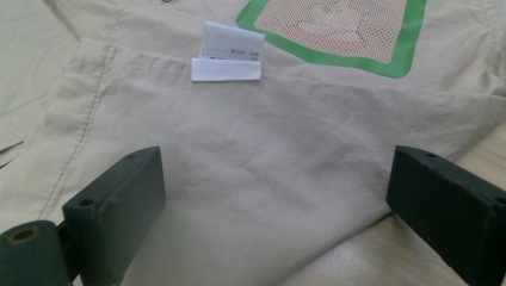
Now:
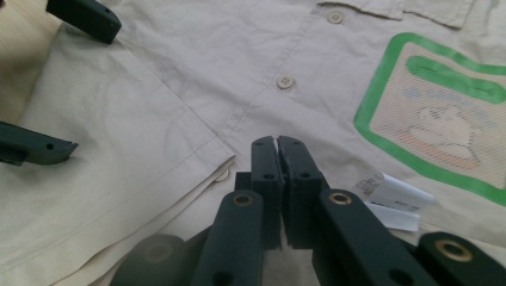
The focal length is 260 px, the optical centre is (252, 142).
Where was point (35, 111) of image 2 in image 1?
out of view
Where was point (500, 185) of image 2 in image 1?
[387, 60]
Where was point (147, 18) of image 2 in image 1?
out of view
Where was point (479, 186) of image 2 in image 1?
[364, 64]
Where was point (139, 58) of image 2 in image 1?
out of view
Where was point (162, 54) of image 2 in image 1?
out of view
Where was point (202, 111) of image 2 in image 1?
[74, 27]
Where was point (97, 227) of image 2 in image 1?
out of view
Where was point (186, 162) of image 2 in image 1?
[49, 73]
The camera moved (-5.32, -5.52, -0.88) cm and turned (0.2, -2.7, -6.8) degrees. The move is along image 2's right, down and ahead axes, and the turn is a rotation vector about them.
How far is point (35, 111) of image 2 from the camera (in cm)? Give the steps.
Match in image 1: out of view, so can't triangulate
Estimated depth ≈ 15.5 cm
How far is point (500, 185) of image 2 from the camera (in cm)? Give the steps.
Match in image 1: (387, 60)
Lens distortion: small
With the camera's turn undone = (387, 60) rotated by (-0.2, 2.7, 6.8) degrees = (412, 77)
Disparity in y = 77 - 185 = -108 px
Pixels from centre = 77 - 142 = -65 px
Depth = (focal length * move down - pixels from centre * move ahead) / disparity = (260 * (-5.52) - (-65) * (-0.88)) / (-108) = (-1435.2 - 57.2) / (-108) = -1492.4 / (-108) = 13.8 cm
